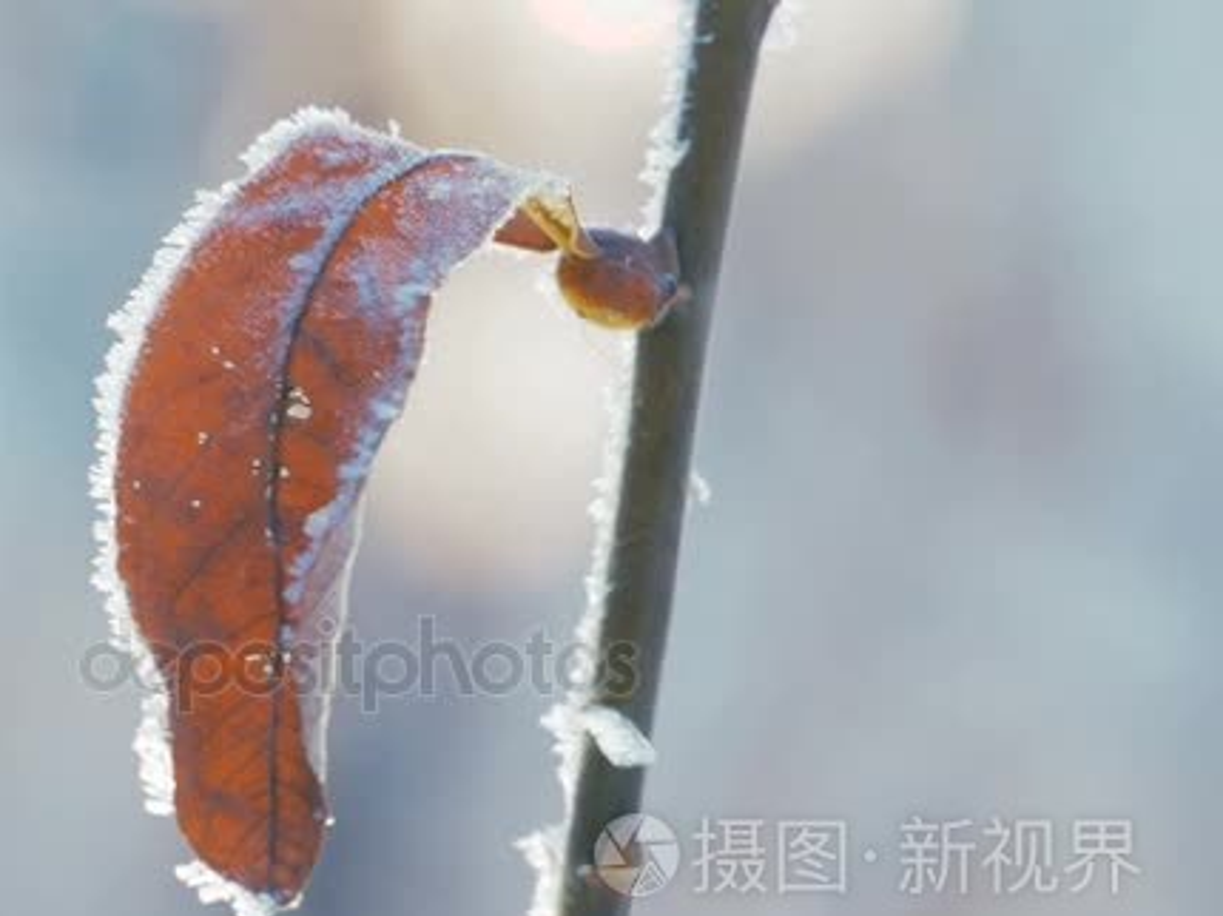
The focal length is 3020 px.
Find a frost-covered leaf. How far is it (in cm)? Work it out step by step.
Location: (277, 459)
Opposite edges: (186, 874), (351, 123)
Span in the image = sqrt((351 - 186)^2 + (874 - 123)^2) = 769 px
Physical span ≈ 4.6 cm
Distance = focal length * physical span / span in the image = 3020 * 4.6 / 769 = 18.1 cm
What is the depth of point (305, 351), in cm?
17.7
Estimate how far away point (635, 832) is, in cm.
20.7
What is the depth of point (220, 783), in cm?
18.2
